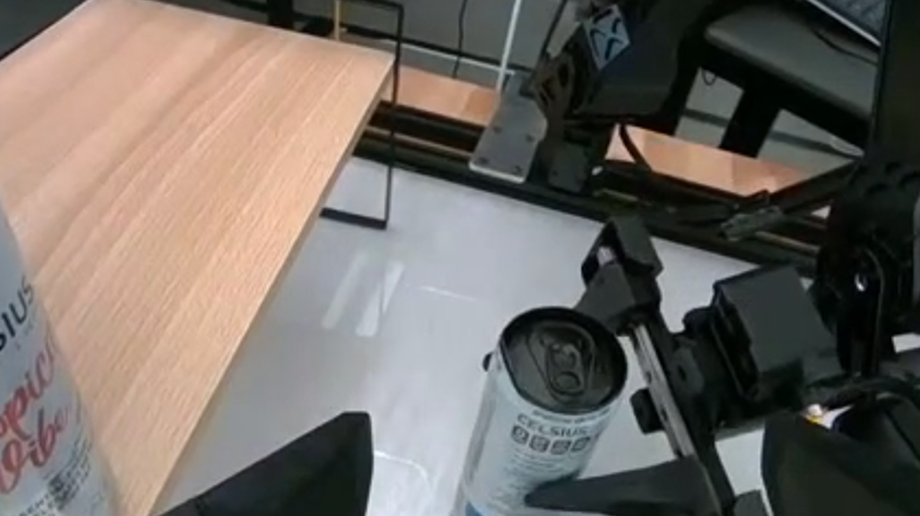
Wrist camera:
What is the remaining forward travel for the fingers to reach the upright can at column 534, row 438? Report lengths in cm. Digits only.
16.5
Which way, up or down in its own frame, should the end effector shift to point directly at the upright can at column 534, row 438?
down
